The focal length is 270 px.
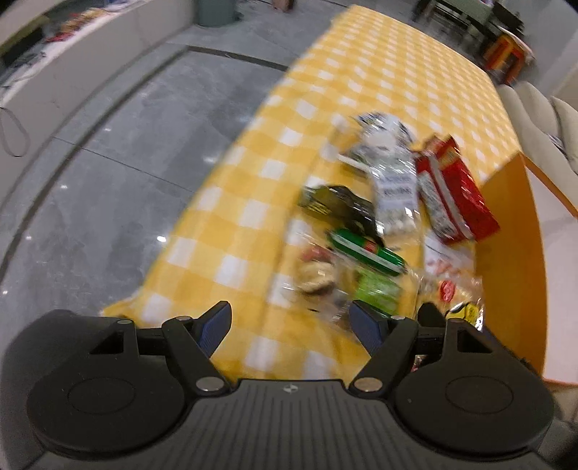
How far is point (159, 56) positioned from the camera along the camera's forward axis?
1011 millimetres

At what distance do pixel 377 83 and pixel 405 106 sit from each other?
2.81 inches

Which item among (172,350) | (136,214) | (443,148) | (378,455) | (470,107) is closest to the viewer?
(378,455)

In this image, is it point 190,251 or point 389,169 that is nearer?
point 190,251

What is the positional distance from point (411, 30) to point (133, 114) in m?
1.097

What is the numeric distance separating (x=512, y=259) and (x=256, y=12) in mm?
2038

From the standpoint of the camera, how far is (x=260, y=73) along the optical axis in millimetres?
1024

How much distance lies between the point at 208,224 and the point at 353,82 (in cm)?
36.7

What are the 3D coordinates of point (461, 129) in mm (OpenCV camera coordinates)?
(348, -225, 432)

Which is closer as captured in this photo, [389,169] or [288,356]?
[288,356]

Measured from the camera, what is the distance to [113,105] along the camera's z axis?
0.841 metres

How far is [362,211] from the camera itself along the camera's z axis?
26.4 centimetres

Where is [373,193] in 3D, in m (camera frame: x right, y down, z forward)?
(0.090, -0.051, 0.279)

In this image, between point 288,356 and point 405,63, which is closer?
point 288,356

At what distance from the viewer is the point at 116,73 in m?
0.930

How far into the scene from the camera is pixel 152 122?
824 millimetres

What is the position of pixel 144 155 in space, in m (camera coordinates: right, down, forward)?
(-0.479, -0.280, 0.762)

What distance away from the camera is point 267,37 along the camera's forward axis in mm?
1196

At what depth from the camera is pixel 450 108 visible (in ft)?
1.505

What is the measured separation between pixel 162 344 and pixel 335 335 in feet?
0.613

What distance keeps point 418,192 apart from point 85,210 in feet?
2.857

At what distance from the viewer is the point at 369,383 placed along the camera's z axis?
0.197ft

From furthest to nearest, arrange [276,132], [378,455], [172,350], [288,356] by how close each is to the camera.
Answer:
1. [276,132]
2. [288,356]
3. [172,350]
4. [378,455]
